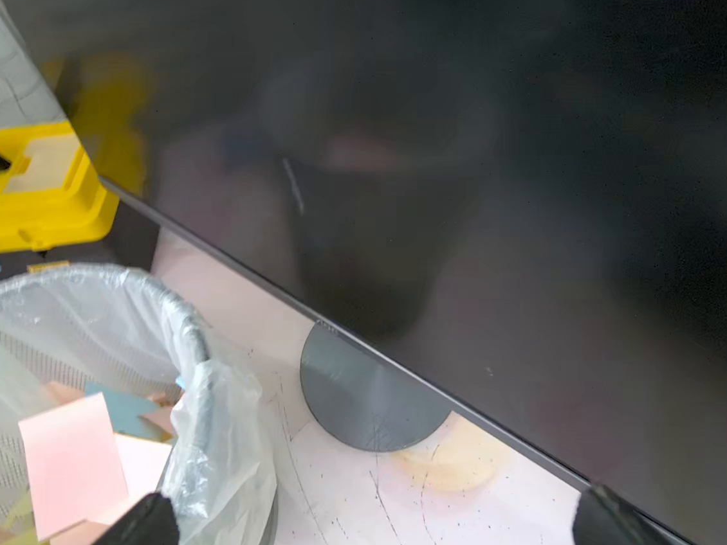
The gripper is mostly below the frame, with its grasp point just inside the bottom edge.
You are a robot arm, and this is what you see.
How far the fingers are from the sticky note @ [77, 483]? Tell me briefly. -> Around 29.1 centimetres, I'd say.
I need the offset from my fingertips to the black monitor @ [635, 199] along my own left/right, up/down and forward/back axes. Reply in plain English. -> Estimate: 9.3 centimetres to the right, 3.9 centimetres up and 8.5 centimetres forward.
